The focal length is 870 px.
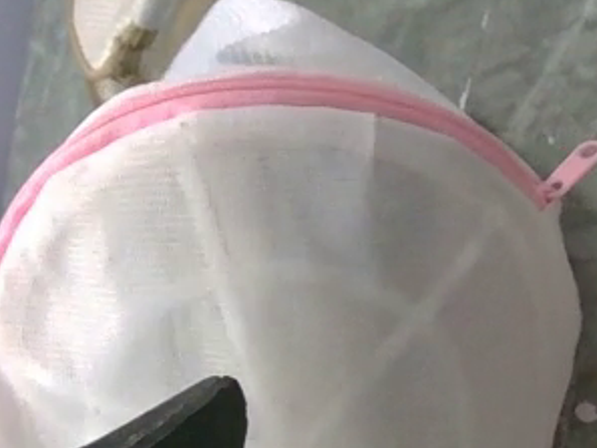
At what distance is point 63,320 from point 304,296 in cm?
5.5

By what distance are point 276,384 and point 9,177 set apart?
581 mm

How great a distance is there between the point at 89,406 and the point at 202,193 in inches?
2.28

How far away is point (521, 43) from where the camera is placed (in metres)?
0.271

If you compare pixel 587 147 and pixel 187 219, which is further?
pixel 587 147

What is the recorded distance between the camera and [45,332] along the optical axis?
8.18 inches

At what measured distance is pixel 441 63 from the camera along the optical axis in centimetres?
30.4

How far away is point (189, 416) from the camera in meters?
0.127

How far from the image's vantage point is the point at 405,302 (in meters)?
0.194

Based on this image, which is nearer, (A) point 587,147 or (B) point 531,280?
(B) point 531,280

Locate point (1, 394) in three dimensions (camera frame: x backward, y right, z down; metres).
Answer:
(-0.217, -0.068, 0.040)

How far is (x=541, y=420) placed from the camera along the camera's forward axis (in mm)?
216

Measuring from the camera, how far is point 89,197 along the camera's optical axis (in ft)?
0.644

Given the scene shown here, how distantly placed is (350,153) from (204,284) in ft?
0.137

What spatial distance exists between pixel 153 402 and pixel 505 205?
0.298 ft

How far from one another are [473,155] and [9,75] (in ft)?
1.990

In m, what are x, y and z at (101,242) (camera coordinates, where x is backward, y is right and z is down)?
(-0.197, -0.041, 0.004)

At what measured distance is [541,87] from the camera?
26.2cm

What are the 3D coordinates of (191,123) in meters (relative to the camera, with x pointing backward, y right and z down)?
(-0.187, -0.021, -0.020)

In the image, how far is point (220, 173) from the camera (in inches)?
7.37
